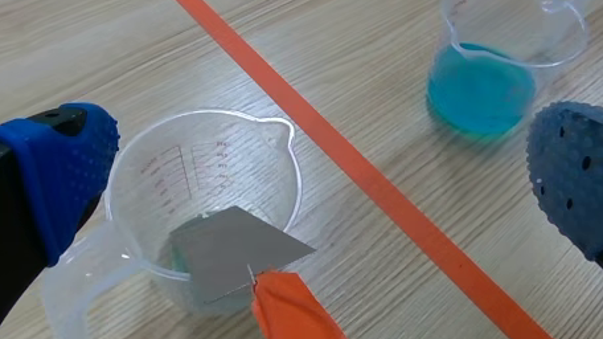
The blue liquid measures three inches across.
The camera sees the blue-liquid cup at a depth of sixteen inches.
